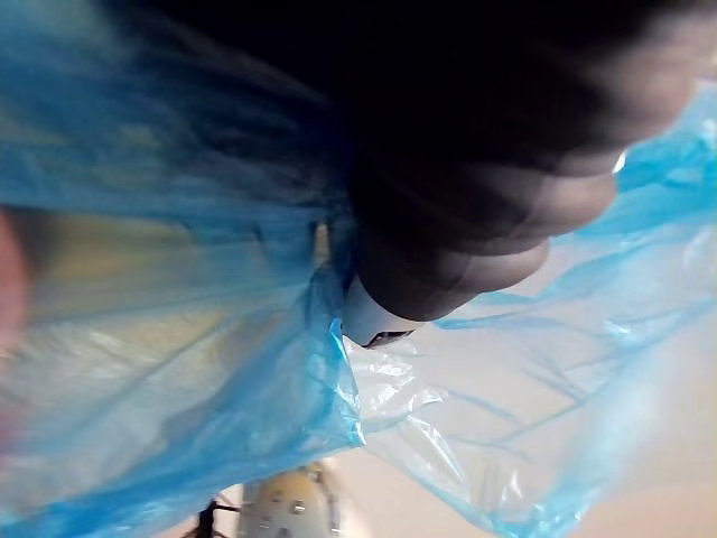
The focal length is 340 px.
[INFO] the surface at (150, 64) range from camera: 4.3 inches.
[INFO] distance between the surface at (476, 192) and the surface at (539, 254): 1.2 inches.
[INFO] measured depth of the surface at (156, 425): 5.7 inches.
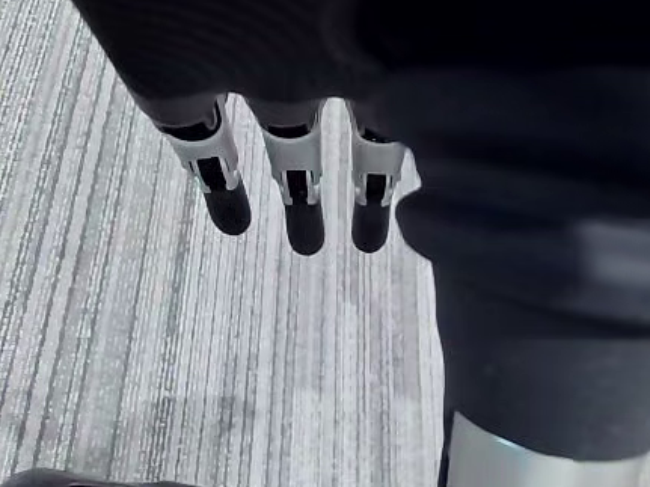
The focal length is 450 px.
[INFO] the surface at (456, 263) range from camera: 2.5 inches.
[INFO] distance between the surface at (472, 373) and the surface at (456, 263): 0.7 inches.
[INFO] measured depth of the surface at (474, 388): 2.6 inches.
